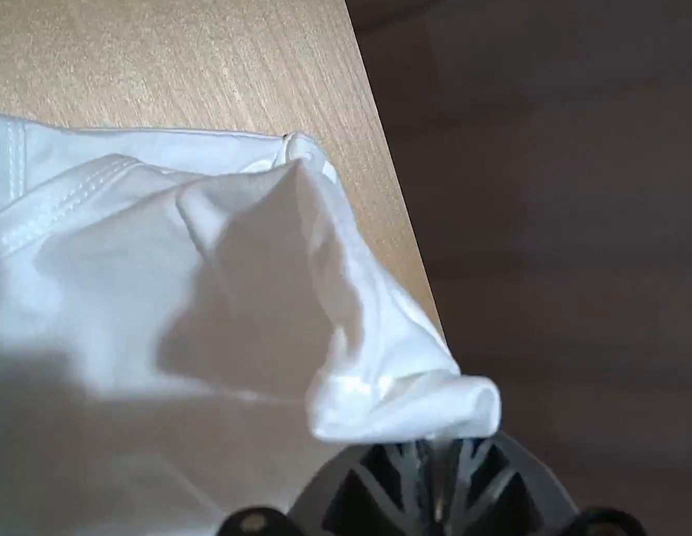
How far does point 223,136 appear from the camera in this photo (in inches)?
7.75

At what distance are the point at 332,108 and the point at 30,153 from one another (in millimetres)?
133

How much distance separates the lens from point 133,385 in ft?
0.55

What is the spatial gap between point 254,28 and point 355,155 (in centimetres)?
7.2

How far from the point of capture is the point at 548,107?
68.9cm

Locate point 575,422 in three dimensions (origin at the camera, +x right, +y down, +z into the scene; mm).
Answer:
(417, 289, 868)

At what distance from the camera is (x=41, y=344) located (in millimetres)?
153

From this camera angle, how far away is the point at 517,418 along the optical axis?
95.7cm

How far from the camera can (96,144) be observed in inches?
6.51

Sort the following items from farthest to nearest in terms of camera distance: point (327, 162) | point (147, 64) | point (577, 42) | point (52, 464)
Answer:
point (577, 42), point (327, 162), point (147, 64), point (52, 464)

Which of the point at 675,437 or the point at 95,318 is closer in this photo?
the point at 95,318

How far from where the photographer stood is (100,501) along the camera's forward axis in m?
0.16

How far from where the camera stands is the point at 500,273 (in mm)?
857

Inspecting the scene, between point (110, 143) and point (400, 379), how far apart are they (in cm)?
12.2

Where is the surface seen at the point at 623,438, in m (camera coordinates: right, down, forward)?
(0.484, 0.305, 0.807)

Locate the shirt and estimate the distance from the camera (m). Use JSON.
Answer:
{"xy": [75, 345], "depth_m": 0.159}

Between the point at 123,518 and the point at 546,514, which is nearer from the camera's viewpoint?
the point at 546,514

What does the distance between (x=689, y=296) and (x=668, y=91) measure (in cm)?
29.2
